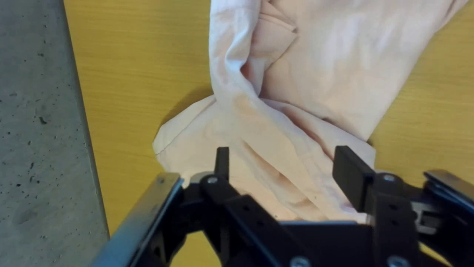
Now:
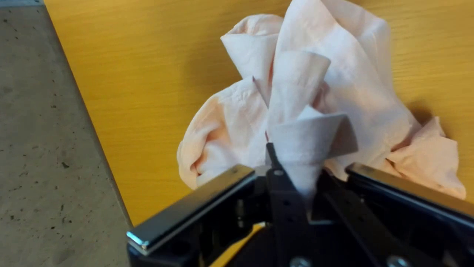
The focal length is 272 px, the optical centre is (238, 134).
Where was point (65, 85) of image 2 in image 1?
[57, 35]
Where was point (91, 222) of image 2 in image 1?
[60, 186]
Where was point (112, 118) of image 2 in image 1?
[102, 81]
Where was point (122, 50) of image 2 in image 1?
[129, 10]
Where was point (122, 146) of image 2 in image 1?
[107, 112]
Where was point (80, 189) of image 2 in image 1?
[54, 149]
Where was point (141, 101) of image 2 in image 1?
[138, 69]
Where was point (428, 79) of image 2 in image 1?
[427, 101]
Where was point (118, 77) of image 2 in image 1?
[118, 38]
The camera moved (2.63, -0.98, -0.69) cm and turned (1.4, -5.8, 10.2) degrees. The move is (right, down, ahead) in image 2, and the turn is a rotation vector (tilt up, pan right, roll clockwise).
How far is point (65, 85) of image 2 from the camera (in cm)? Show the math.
In image 1: (57, 35)
Lens distortion: small
Corrected for the turn = (57, 35) rotated by (-1.4, 5.8, -10.2) degrees = (83, 77)
Disparity in x = 83 - 65 = 18 px
Pixels from centre = 83 - 238 = -155 px
Depth = (focal length * move right - pixels from centre * move ahead) / disparity = (272 * 2.63 - (-155) * (-0.69)) / 18 = (715.36 - 106.95) / 18 = 608.41 / 18 = 33.8 cm
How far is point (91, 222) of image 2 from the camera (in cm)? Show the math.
In image 1: (60, 186)
Lens distortion: small
Corrected for the turn = (60, 186) rotated by (-1.4, 5.8, -10.2) degrees = (108, 217)
Disparity in x = 108 - 91 = 17 px
Pixels from centre = 108 - 238 = -130 px
Depth = (focal length * move right - pixels from centre * move ahead) / disparity = (272 * 2.63 - (-130) * (-0.69)) / 17 = (715.36 - 89.7) / 17 = 625.66 / 17 = 36.8 cm
